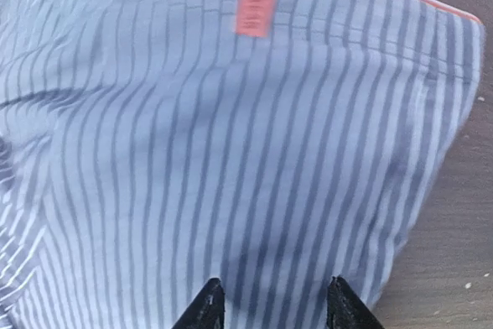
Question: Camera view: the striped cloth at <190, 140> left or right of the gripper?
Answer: left

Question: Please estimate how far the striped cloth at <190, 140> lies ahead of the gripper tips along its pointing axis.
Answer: approximately 0.9 in

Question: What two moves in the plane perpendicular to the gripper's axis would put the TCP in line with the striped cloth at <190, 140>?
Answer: 1.1 in to the left; 2.0 in up

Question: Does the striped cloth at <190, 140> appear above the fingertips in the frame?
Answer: yes

